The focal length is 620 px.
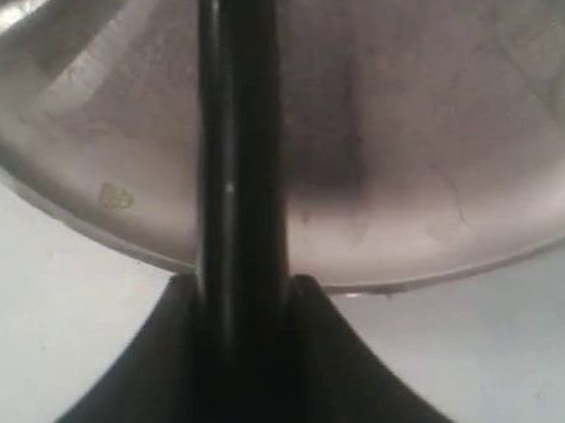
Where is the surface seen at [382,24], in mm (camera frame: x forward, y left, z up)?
(154, -25, 46)

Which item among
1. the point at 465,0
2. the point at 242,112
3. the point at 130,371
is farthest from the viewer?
the point at 465,0

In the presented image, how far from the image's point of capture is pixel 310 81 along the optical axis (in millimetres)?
156

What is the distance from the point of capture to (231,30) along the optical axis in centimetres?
11.0

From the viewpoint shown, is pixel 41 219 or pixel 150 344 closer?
pixel 150 344

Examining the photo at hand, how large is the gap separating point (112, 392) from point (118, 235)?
89 millimetres

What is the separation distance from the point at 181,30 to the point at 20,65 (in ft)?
0.142

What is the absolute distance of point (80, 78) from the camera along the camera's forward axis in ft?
0.513

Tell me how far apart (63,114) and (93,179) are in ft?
0.062

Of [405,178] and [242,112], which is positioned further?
[405,178]

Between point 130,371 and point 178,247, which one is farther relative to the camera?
point 178,247

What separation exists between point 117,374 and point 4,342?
0.419ft

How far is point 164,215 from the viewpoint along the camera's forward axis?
0.163 meters

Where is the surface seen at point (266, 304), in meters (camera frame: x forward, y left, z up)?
(0.105, 0.003, -0.016)

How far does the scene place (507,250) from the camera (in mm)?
166

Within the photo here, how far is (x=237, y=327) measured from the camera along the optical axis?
104 millimetres

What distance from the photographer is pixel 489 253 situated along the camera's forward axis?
16.7cm

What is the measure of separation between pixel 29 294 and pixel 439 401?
0.419 feet

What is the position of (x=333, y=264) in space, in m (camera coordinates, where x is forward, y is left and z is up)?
(0.167, -0.014, -0.014)

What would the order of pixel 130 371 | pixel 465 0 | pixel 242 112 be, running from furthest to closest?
pixel 465 0, pixel 242 112, pixel 130 371

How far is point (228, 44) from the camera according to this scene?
109mm

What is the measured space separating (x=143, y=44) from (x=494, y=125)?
0.091 m

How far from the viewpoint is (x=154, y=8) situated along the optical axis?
0.499 ft
